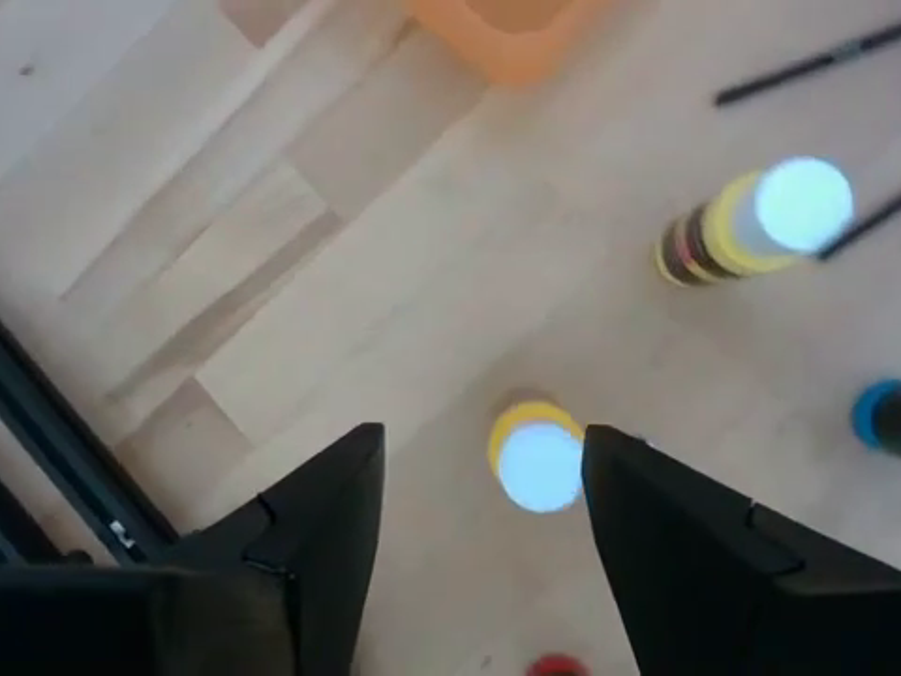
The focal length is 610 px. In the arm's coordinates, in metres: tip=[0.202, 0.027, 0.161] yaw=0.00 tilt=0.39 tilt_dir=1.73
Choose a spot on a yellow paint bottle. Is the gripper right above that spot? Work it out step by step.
Yellow paint bottle: at (781, 213)
Spot straight below the gripper: (474, 399)
Gap right in the image ≈ 0.088 m
Gap up in the image ≈ 0.059 m
Image right, in the arm's axes = (cos(yaw), sin(yaw)) = (cos(0.00), sin(0.00)) = (1.000, 0.000)
Image up, in the arm's axes = (-sin(yaw), cos(yaw)) = (0.000, 1.000)
Move = gap right * image right + gap up * image up = 0.088 * (1.000, 0.000) + 0.059 * (0.000, 1.000) = (0.088, 0.059) m
Goal = tip + move = (0.202, 0.027) + (0.088, 0.059) = (0.290, 0.086) m
Length of the move = sqrt(0.088^2 + 0.059^2) = 0.106 m
Lined up (within 0.02 m)? 0.106 >= 0.02, so no
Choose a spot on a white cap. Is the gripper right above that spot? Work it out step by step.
White cap: at (543, 449)
Spot straight below the gripper: (474, 399)
Gap right in the image ≈ 0.020 m
Gap up in the image ≈ -0.011 m
Image right, in the arm's axes = (cos(yaw), sin(yaw)) = (cos(0.00), sin(0.00)) = (1.000, 0.000)
Image up, in the arm's axes = (-sin(yaw), cos(yaw)) = (0.000, 1.000)
Move = gap right * image right + gap up * image up = 0.020 * (1.000, 0.000) + (-0.011) * (0.000, 1.000) = (0.020, -0.011) m
Goal = tip + move = (0.202, 0.027) + (0.020, -0.011) = (0.222, 0.016) m
Length of the move = sqrt(0.020^2 + (-0.011)^2) = 0.023 m
Lined up (within 0.02 m)? 0.023 >= 0.02, so no
